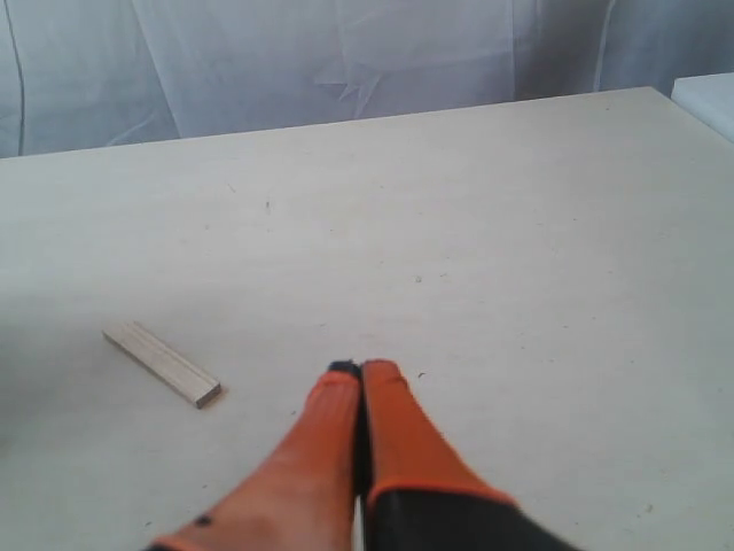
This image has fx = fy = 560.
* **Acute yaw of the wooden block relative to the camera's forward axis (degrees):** 47
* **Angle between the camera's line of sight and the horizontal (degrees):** 38
